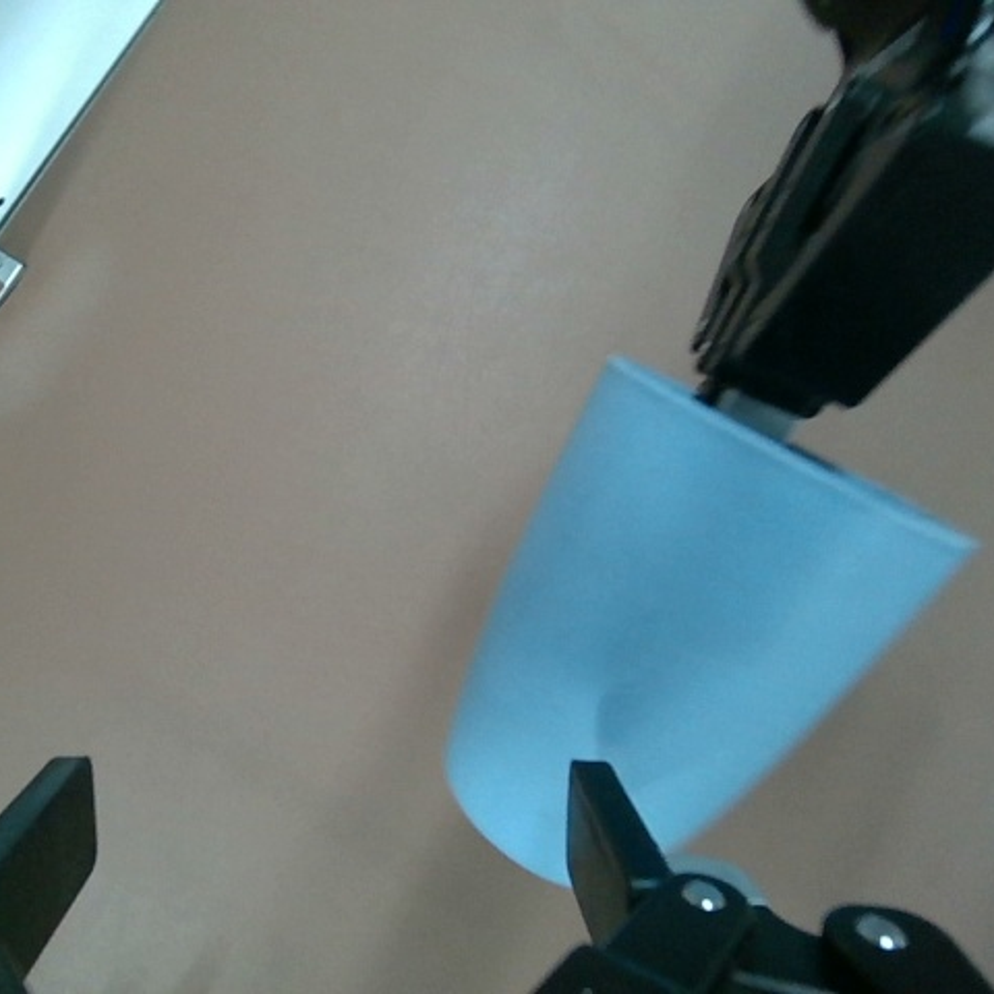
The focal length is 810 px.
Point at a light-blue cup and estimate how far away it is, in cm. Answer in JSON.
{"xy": [709, 580], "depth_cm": 17.3}
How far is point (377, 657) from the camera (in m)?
0.617
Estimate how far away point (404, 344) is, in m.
0.650
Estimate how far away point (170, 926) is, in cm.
59.1
